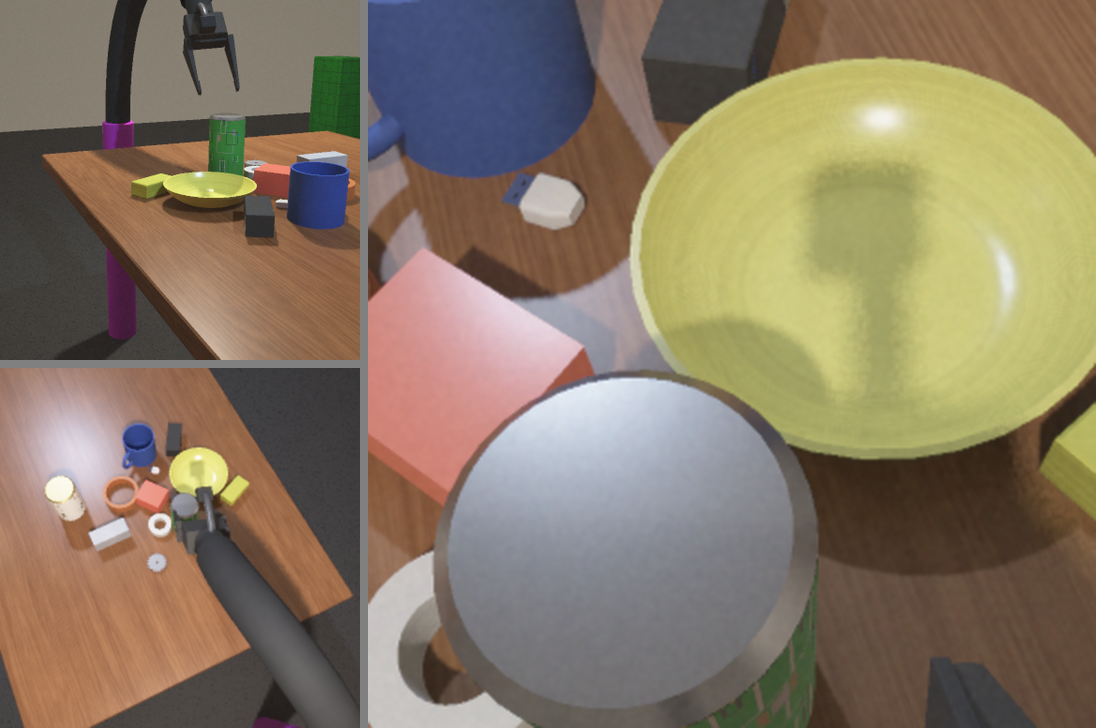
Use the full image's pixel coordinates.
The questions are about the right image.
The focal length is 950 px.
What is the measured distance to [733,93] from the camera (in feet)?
1.138

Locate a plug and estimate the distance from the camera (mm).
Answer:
[545,199], 340 mm

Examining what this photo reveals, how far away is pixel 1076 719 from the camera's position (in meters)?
0.249

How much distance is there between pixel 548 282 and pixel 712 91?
0.092 m

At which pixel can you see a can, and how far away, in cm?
(639, 582), 15.1 cm

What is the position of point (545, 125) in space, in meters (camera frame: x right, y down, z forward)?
(-0.069, -0.087, 0.354)

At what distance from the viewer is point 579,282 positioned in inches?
13.13

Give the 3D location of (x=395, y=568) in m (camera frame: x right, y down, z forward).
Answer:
(-0.103, 0.063, 0.284)

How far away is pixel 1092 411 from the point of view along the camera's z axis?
268 mm

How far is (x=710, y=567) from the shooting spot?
152 millimetres

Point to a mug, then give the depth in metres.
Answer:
(447, 51), 0.311 metres

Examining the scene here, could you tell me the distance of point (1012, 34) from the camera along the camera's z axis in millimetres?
379

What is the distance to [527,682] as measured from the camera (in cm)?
14.4

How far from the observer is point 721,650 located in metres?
0.145

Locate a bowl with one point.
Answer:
[882,256]

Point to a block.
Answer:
(436, 370)
